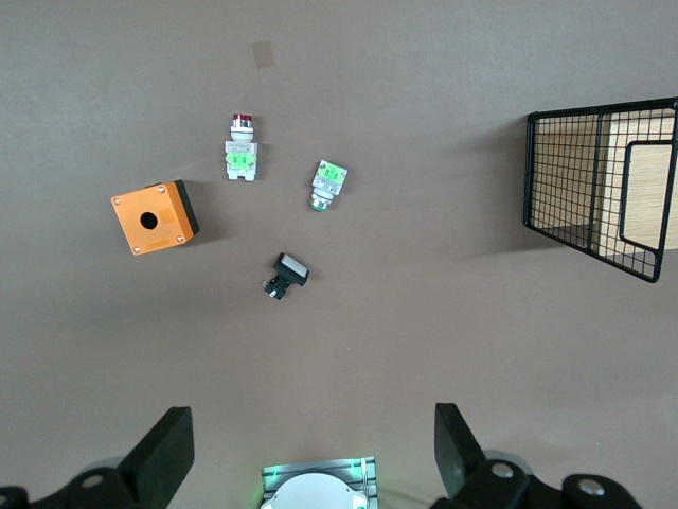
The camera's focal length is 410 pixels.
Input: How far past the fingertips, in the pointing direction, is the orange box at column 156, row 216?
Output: 35.5 centimetres
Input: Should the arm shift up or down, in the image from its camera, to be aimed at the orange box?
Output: Up
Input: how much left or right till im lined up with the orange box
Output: Left by 22.3 centimetres
